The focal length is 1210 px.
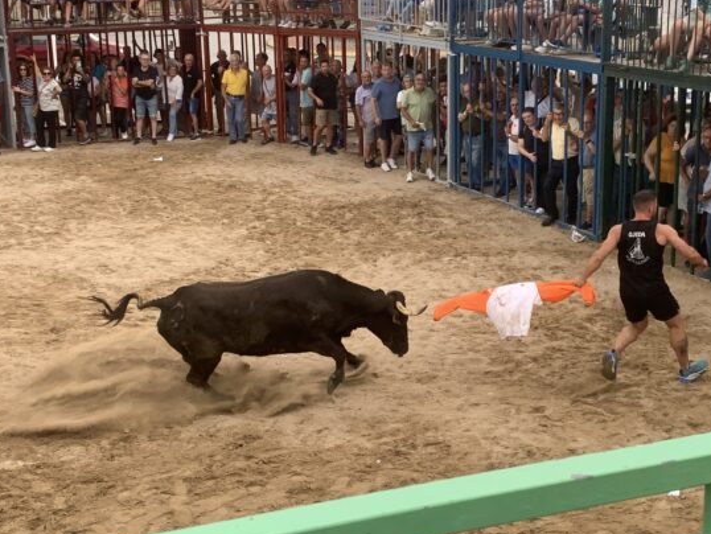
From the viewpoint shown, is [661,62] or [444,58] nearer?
[661,62]

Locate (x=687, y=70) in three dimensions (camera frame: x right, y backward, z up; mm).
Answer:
(3810, -13842, 2250)

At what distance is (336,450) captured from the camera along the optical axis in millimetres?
9260

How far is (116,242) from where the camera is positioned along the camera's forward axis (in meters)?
16.2

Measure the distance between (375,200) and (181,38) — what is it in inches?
358

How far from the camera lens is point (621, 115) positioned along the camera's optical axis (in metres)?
15.5

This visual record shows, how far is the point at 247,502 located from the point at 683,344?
4.20 metres

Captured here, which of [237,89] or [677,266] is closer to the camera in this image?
[677,266]

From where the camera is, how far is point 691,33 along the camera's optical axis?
13.8m

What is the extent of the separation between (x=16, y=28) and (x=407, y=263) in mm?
12688

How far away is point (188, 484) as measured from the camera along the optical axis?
8640 mm

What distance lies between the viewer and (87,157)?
2291cm

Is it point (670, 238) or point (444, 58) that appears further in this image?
point (444, 58)

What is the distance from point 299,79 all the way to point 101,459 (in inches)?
592

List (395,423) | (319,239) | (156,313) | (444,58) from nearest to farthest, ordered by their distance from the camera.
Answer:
(395,423)
(156,313)
(319,239)
(444,58)

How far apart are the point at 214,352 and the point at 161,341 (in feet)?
4.99

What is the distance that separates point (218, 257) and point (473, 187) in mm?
5450

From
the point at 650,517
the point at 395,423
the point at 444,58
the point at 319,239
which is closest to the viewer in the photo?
the point at 650,517

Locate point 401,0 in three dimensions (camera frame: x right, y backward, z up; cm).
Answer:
(81, -2128, 470)

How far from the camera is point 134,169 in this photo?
21.6m

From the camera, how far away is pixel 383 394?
10.5 m

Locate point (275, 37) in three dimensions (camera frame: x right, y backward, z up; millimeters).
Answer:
(-1612, -24287, 4623)

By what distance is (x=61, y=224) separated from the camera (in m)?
17.4
